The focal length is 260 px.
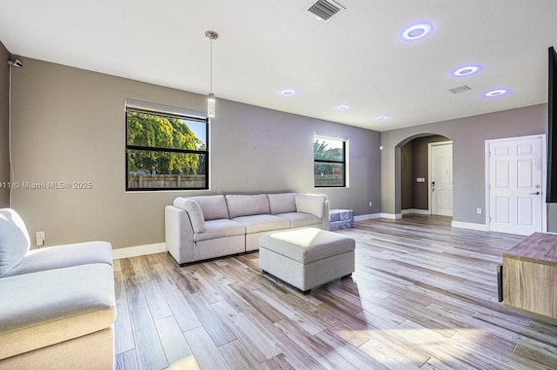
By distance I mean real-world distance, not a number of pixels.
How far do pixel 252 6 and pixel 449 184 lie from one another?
7730mm

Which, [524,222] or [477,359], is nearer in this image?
[477,359]

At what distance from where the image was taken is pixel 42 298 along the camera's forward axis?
1260mm

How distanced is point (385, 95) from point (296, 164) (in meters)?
2.12

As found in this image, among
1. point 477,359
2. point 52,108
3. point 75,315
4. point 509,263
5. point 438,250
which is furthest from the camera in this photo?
point 438,250

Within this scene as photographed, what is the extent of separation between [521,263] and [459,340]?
0.71m

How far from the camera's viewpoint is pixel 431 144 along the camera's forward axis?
7.87 m

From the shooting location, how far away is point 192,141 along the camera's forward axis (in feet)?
13.6

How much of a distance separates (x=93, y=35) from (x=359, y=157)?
19.0 feet

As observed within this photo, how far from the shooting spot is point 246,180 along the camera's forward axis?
4.67 metres

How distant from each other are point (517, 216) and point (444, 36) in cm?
443

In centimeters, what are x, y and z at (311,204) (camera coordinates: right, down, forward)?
(60, 37, 467)

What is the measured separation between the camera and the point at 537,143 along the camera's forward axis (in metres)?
4.70

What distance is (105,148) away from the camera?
3408mm

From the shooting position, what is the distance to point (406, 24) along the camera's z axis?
2303 millimetres

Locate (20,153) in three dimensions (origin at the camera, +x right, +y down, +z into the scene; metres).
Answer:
(-2.93, -0.36, 2.92)

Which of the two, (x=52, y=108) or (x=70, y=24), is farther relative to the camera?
(x=52, y=108)

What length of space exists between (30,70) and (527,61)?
5.78m

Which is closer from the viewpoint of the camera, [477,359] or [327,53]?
[477,359]

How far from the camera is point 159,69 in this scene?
129 inches

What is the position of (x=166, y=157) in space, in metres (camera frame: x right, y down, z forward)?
(-1.72, -0.42, 3.91)

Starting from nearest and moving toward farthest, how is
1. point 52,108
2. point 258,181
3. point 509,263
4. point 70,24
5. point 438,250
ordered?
1. point 509,263
2. point 70,24
3. point 52,108
4. point 438,250
5. point 258,181

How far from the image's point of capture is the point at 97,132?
335 cm
